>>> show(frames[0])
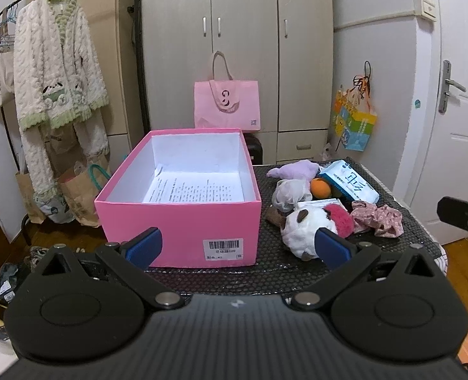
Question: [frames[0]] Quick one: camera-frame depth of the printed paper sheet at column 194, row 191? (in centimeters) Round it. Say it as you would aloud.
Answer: Forty-nine centimetres

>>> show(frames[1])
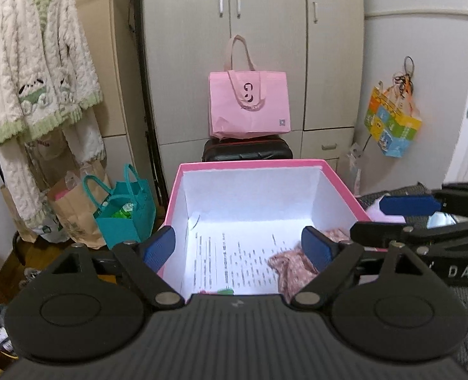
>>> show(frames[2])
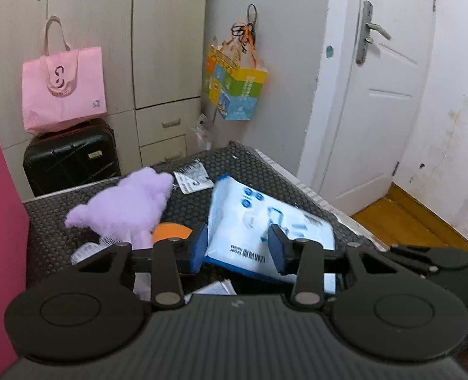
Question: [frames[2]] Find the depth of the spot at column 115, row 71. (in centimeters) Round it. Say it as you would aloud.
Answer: Seventy-eight centimetres

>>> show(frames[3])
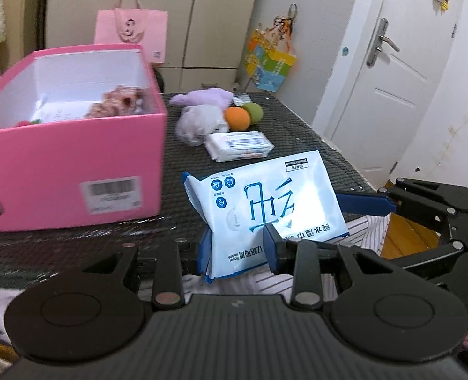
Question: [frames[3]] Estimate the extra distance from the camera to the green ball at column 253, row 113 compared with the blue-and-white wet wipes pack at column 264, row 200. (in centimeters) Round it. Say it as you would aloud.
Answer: Twenty-one centimetres

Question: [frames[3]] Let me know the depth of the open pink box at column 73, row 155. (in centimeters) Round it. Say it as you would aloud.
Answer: Fourteen centimetres

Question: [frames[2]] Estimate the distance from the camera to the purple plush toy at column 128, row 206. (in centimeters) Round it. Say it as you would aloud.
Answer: Twenty centimetres

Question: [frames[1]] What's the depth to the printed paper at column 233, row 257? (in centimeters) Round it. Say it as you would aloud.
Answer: Thirty-two centimetres

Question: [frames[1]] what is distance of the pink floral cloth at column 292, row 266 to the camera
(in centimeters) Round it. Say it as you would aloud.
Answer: Twenty-five centimetres

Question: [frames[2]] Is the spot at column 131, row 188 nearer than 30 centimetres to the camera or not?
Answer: Yes

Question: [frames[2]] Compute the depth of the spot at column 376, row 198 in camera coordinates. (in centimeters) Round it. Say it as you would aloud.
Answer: One hundred thirty-three centimetres

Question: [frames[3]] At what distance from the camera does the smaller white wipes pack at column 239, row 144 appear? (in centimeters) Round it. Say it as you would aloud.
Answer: Thirty-two centimetres

